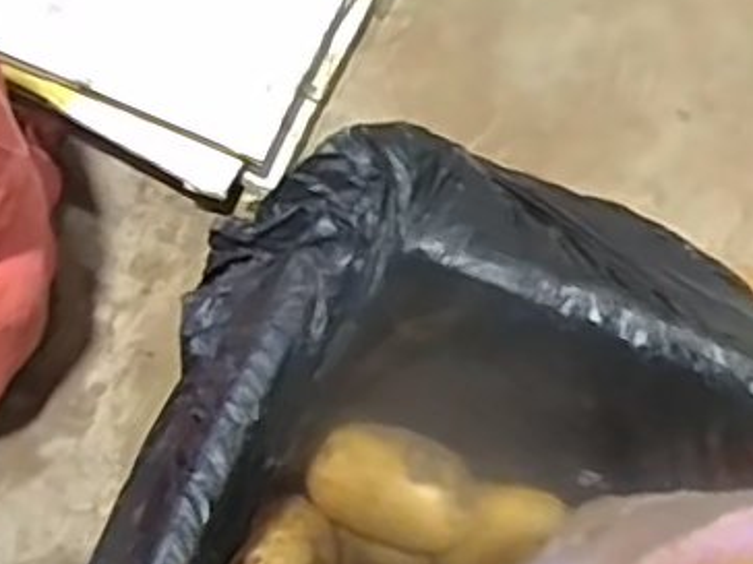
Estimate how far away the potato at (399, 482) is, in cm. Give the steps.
Endpoints: (310, 460), (471, 512)
True span ≈ 9.7 cm
Apparent span = √((471 - 310)² + (512 - 460)²) = 169 px
Focal length ≈ 1170 px
Distance from the camera = focal length · true span / apparent span = 1170 · 9.7 / 169 = 67.2 cm
